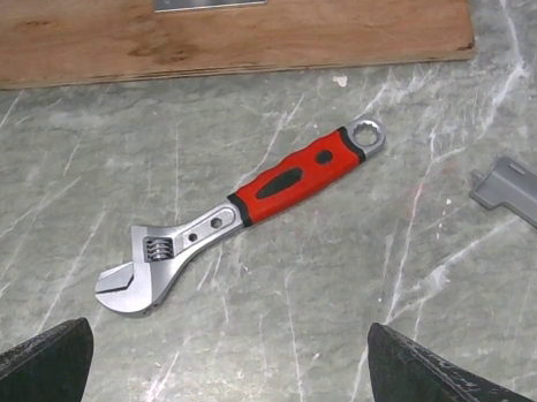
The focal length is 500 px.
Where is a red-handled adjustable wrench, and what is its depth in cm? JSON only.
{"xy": [135, 283], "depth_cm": 37.0}
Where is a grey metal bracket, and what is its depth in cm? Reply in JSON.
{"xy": [512, 188], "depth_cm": 37.2}
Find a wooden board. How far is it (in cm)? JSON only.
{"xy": [50, 40], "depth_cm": 43.8}
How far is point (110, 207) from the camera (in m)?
0.40
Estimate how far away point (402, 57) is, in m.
0.41
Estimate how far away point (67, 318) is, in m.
0.38
